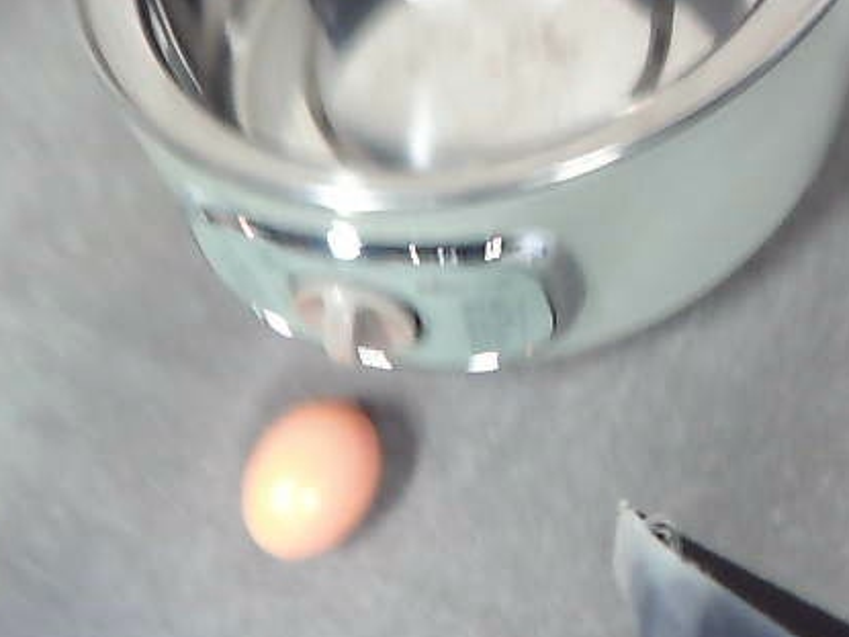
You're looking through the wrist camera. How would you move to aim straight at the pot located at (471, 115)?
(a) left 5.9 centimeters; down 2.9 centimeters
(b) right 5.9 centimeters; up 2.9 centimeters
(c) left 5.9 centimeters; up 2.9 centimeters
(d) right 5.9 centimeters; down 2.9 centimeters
b

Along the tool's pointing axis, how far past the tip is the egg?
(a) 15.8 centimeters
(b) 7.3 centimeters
a

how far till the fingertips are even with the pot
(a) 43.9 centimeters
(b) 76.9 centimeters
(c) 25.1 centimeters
c

